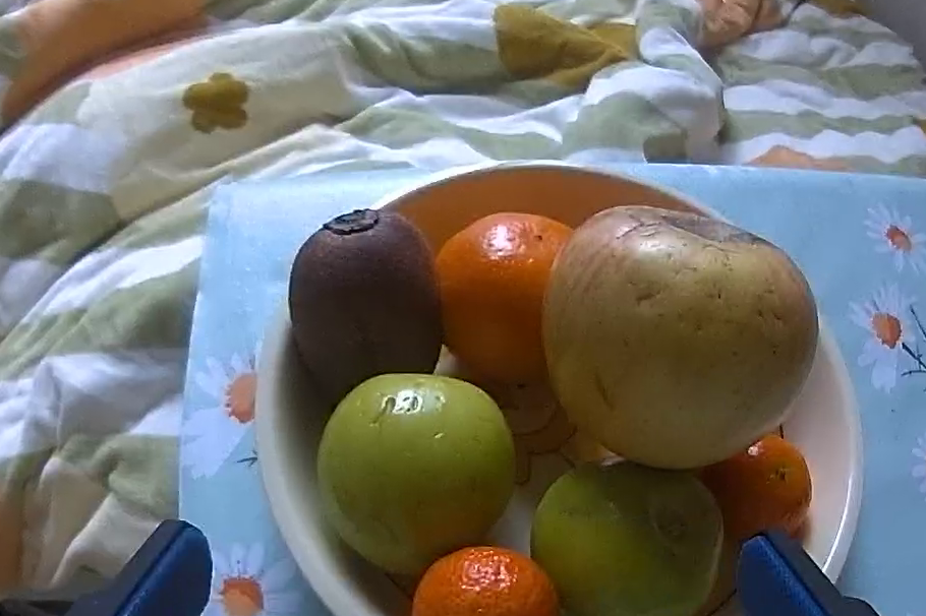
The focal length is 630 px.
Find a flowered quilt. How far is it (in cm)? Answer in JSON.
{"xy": [9, 150], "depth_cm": 45.8}
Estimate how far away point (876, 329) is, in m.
0.260
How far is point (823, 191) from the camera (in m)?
0.310
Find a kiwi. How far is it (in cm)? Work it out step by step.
Location: (365, 307)
Opposite edges: (291, 323), (434, 277)
Apparent size = √((434 - 291)² + (323 - 277)²) = 150 px
Actual size ≈ 4.5 cm
Depth = focal length · actual size / apparent size = 630 · 4.5 / 150 = 18.9 cm
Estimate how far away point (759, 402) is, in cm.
12.9
